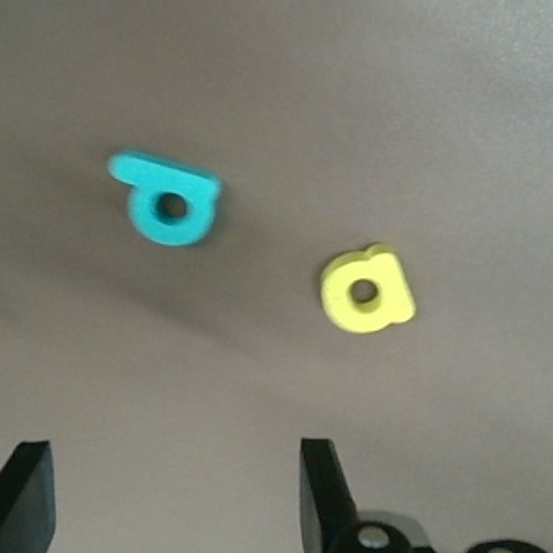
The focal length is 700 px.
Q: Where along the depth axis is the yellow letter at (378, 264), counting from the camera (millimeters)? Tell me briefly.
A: The range from the camera to the yellow letter at (378, 264) is 212mm.
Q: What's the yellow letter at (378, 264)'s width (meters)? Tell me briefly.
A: Width-wise, the yellow letter at (378, 264) comes in at 0.025m.
